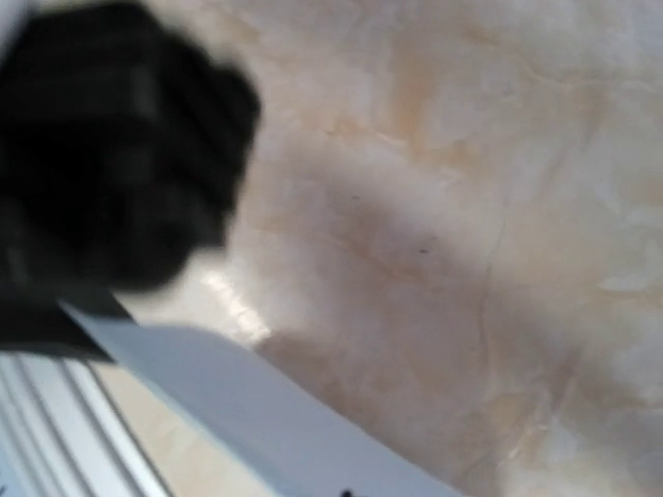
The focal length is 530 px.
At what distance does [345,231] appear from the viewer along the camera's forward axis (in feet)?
0.750

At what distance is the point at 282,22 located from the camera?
0.264 meters

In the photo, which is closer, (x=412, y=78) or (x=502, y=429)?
(x=502, y=429)

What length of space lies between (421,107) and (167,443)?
198mm

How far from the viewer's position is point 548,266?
194mm

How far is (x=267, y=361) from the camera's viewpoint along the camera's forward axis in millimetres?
230

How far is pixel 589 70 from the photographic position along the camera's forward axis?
0.200 meters

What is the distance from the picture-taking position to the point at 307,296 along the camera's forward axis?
23.0 centimetres

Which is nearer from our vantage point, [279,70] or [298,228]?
[298,228]

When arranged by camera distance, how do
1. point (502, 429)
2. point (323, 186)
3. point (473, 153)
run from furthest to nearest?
point (323, 186) → point (473, 153) → point (502, 429)

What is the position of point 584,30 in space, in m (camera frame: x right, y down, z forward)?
(0.111, -0.094, 0.203)

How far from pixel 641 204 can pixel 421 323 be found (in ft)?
0.322

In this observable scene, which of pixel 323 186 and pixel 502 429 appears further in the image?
pixel 323 186

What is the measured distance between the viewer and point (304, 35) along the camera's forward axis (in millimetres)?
257

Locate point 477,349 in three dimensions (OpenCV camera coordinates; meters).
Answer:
(0.058, 0.039, 0.198)

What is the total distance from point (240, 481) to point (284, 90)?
18.7cm

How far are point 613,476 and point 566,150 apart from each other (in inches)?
4.97

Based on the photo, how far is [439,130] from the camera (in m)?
0.221

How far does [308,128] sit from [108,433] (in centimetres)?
18.7

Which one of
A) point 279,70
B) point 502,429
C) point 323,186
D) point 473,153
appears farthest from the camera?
point 279,70

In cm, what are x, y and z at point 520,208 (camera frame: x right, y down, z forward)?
(7.7, -1.6, 20.2)

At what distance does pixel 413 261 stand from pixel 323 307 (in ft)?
0.142

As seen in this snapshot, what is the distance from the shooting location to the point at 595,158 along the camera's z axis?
194 mm
